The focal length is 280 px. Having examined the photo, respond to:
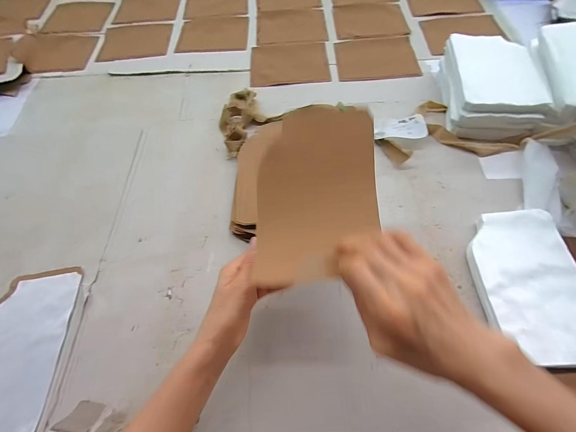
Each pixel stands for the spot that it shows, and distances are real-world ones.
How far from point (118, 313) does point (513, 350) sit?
442 millimetres

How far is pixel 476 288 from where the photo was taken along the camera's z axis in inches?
14.99

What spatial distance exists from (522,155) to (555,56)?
18.5cm

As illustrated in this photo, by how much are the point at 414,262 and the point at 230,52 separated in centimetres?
71.0

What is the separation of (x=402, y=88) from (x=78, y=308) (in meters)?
0.70

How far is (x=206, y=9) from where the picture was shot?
0.82 metres

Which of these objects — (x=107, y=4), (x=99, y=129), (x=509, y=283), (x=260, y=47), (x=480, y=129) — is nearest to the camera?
(x=509, y=283)

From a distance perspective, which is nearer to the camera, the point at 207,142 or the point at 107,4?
the point at 207,142

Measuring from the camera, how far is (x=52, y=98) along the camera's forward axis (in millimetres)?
644

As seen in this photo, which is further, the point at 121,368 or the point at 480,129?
the point at 480,129

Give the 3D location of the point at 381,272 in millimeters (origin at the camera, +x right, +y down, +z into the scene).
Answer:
(72, 43, 212)

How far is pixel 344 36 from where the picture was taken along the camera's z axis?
721 millimetres

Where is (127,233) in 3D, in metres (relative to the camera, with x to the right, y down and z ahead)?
(-0.263, 0.029, 0.453)

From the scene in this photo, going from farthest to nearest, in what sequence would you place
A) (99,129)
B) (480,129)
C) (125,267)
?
(99,129), (480,129), (125,267)

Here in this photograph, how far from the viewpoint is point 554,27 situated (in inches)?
19.86

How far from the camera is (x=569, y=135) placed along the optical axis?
1.534ft

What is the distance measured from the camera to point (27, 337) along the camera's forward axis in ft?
1.22

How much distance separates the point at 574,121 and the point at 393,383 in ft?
1.60

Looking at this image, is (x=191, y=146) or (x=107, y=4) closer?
(x=191, y=146)

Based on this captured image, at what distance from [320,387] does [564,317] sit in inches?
12.29

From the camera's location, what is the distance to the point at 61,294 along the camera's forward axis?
1.296ft

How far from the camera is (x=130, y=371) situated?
0.34 m

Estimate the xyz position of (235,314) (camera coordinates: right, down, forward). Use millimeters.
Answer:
(-54, 100, 282)
